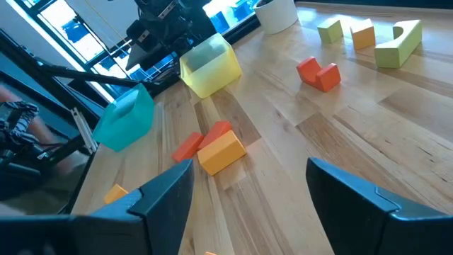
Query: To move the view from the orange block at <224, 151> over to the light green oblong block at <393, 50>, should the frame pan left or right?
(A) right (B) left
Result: (A) right
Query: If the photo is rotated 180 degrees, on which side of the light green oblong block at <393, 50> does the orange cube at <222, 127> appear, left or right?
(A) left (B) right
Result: (B) right
